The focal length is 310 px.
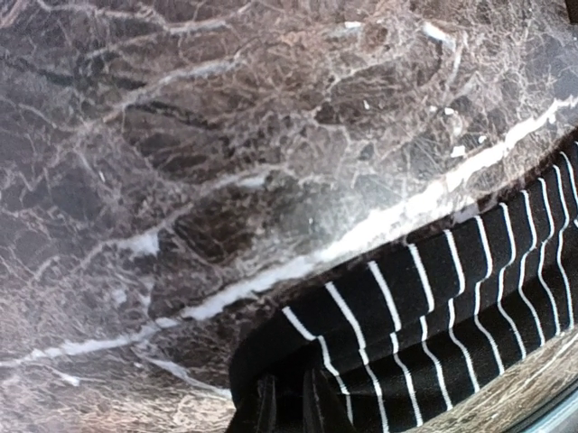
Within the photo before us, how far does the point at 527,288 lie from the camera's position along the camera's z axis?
10.0 centimetres

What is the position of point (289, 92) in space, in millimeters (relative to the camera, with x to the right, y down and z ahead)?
(2, -29, 67)

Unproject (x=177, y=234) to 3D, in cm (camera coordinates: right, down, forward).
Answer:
(-2.6, 0.4, 7.5)

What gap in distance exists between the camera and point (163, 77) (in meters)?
0.062

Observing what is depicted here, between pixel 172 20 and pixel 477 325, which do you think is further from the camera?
pixel 477 325

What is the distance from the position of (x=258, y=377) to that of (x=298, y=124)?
0.070 meters

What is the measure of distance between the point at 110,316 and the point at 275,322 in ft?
0.163

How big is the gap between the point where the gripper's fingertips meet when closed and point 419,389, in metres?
0.052

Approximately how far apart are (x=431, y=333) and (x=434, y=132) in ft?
0.230

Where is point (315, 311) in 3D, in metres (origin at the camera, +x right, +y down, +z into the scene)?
(0.010, 0.027, 0.085)

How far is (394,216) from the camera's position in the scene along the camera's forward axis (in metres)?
0.081

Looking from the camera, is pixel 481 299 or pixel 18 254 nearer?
pixel 18 254

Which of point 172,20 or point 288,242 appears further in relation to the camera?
point 288,242

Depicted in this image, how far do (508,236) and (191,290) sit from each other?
4.10 inches

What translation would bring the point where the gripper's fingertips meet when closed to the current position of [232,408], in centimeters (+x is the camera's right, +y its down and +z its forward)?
(-2.0, 1.9, 0.9)

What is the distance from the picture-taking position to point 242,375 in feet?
0.293

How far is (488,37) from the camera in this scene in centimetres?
6.6

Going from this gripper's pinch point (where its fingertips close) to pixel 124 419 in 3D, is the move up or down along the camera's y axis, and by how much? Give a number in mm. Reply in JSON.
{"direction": "down", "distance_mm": 32}

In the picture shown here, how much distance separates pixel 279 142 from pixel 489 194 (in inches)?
2.69

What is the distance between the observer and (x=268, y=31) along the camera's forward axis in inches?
2.41

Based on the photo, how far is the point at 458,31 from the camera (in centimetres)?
6.5

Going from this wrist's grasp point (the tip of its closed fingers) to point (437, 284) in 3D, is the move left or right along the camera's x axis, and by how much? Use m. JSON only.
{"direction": "right", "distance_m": 0.047}

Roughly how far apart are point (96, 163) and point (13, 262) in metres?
0.047

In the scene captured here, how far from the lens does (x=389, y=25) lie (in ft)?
0.208

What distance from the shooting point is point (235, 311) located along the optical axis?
0.084 m
